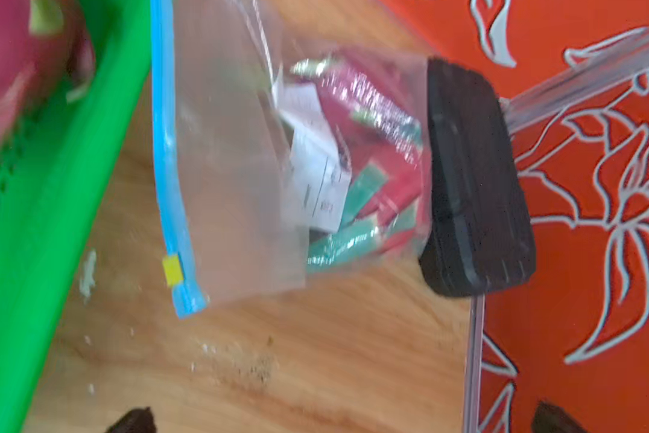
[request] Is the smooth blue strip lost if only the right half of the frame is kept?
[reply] yes
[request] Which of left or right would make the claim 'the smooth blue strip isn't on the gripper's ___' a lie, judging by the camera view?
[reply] left
